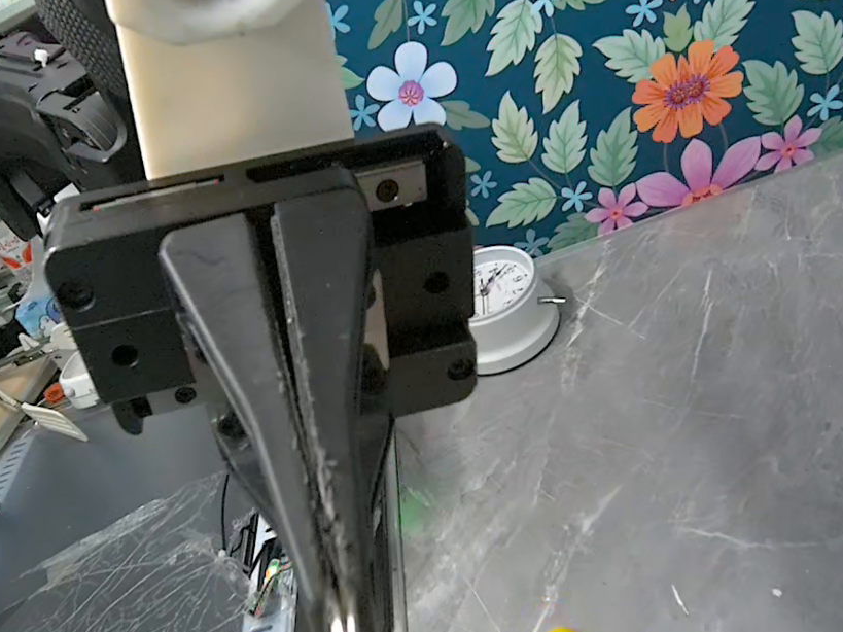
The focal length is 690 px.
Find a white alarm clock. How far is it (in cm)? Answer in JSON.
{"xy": [516, 311], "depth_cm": 60.0}
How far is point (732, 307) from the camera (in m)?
0.557
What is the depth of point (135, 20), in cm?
11.6
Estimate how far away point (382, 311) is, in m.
0.174
